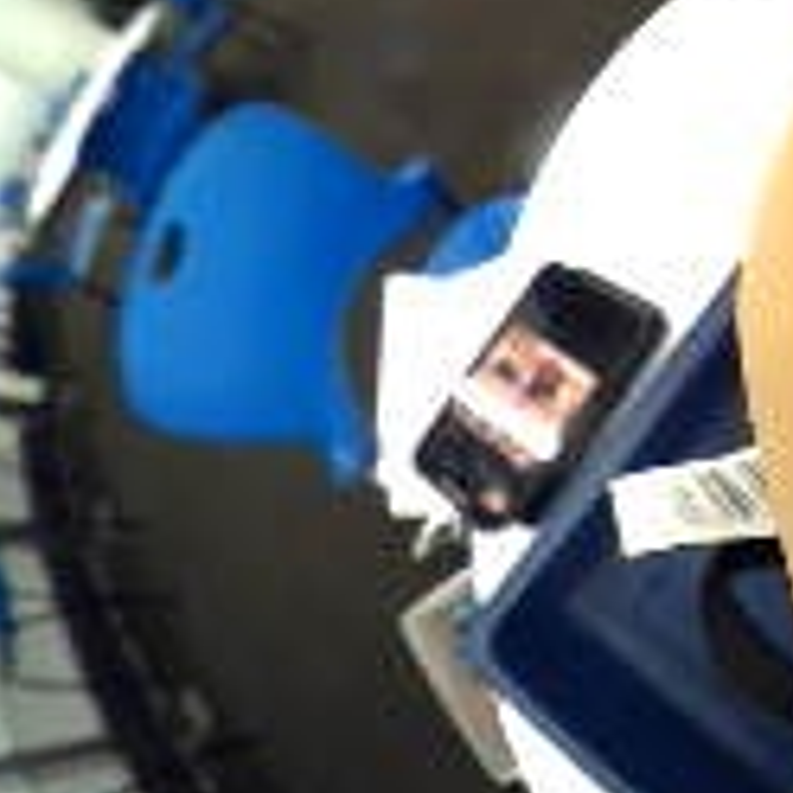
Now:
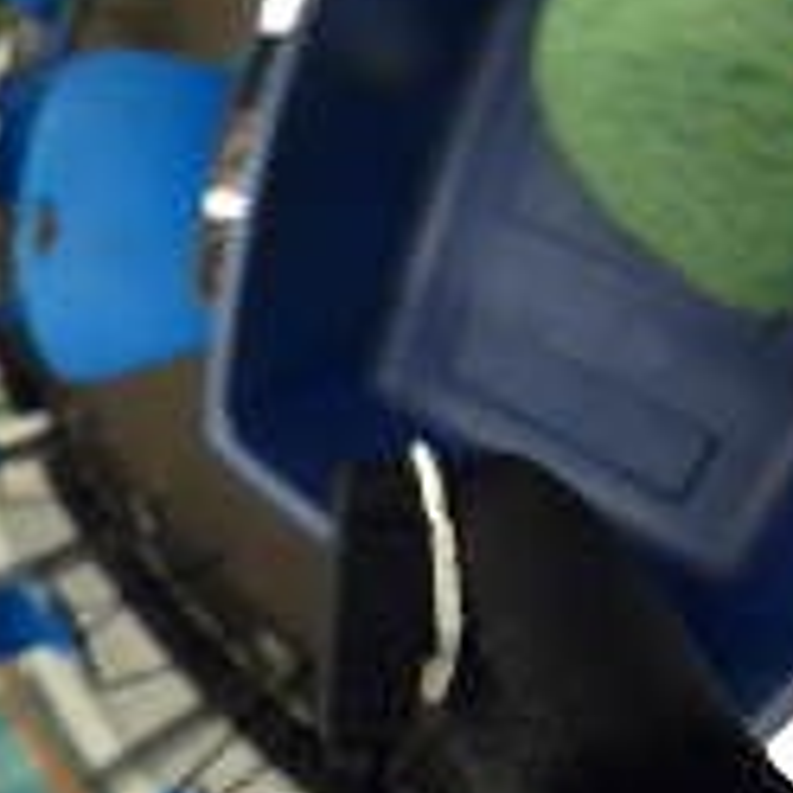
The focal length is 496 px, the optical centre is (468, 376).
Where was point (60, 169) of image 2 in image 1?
[206, 203]
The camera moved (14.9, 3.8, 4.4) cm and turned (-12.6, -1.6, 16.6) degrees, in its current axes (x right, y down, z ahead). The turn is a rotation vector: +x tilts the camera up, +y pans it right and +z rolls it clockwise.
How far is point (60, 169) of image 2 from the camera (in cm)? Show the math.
Same point in image 1: (206, 203)
Lens distortion: too large to triangulate
Depth by eye ≈ 51.7 cm
